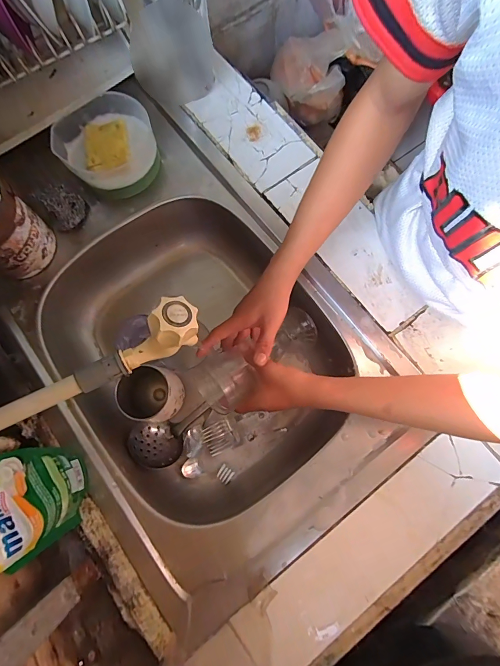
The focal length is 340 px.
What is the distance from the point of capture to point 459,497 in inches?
17.66

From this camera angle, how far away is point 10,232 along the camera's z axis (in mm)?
445

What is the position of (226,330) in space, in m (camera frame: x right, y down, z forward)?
(-0.032, -0.004, 0.461)

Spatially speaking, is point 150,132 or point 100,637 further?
point 150,132

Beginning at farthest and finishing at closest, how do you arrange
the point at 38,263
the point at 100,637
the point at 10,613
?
the point at 38,263
the point at 100,637
the point at 10,613

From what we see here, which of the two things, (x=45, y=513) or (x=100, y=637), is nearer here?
(x=45, y=513)

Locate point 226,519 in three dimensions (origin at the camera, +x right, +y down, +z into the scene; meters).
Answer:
(-0.032, 0.250, 0.457)

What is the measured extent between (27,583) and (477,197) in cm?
58.5

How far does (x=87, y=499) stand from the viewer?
458mm

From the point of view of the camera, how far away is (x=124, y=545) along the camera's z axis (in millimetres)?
448

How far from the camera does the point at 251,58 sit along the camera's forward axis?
3.606 feet

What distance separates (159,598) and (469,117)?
0.58 metres

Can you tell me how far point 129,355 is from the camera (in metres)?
0.39

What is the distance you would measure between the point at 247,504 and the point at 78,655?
25.3cm

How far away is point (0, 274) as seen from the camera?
0.54m

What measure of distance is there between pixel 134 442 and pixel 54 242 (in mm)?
345

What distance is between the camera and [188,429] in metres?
0.57

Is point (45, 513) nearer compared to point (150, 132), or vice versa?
point (45, 513)

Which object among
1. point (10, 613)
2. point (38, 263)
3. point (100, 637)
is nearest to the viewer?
point (10, 613)

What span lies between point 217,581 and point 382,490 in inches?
9.60

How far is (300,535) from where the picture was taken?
44.4cm

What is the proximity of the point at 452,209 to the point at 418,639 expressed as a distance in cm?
66.0

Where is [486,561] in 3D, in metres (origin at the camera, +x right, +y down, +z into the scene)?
(0.408, 0.395, 0.588)
